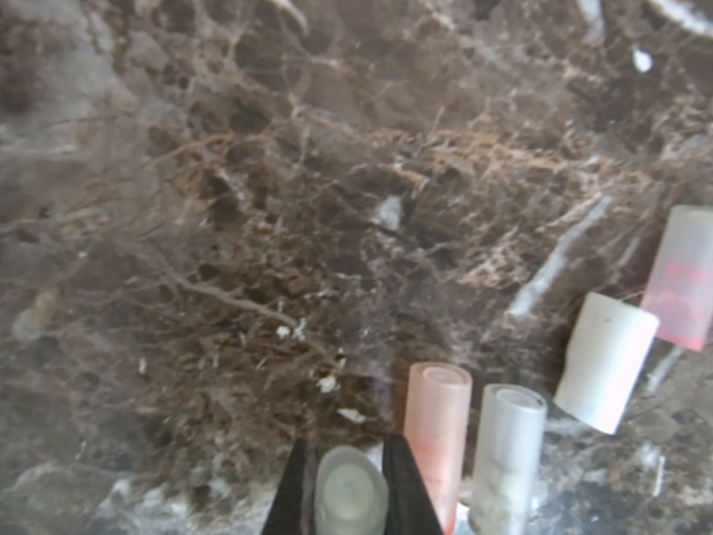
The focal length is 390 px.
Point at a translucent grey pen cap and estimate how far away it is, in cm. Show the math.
Pixel: (512, 408)
Edge pixels: (474, 465), (537, 473)
Span in the image = √((537 - 474)² + (473 - 465)²) = 64 px
Real span ≈ 1.6 cm
Distance = focal length · real span / span in the image = 390 · 1.6 / 64 = 9.8 cm
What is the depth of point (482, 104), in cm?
10.1
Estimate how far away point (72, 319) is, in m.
0.09
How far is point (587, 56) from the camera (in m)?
0.10
